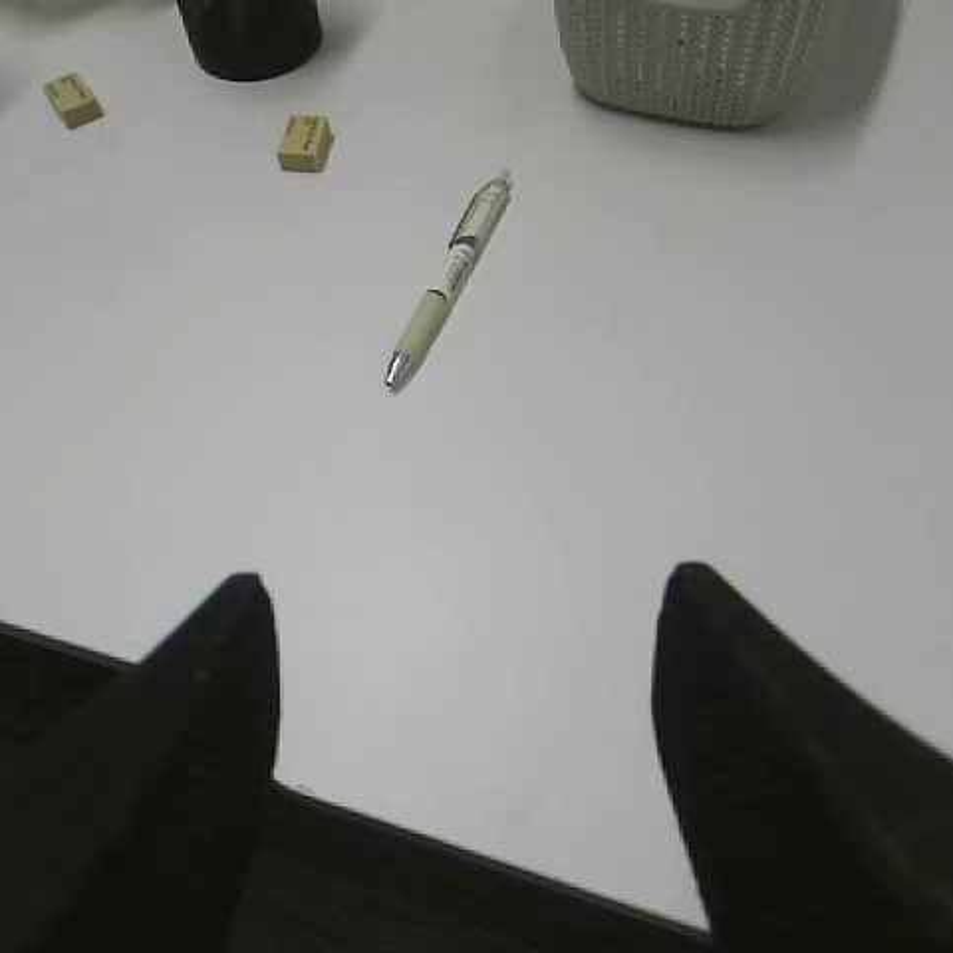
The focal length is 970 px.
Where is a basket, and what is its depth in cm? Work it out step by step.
Pixel: (693, 60)
Endpoints: (568, 63), (813, 63)
Size in pixels = 813 - 568 = 245 px
True size ≈ 11.9 cm
Depth = focal length * true size / size in pixels = 970 * 11.9 / 245 = 47.1 cm
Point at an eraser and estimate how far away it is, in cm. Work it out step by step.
Pixel: (308, 137)
Endpoints: (282, 143), (332, 143)
Size in pixels = 332 - 282 = 50 px
True size ≈ 2.6 cm
Depth = focal length * true size / size in pixels = 970 * 2.6 / 50 = 50.4 cm
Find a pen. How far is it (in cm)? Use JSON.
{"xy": [489, 203], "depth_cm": 47.9}
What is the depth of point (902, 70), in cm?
52.0
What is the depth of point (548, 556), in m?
0.368
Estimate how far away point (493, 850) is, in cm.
31.0
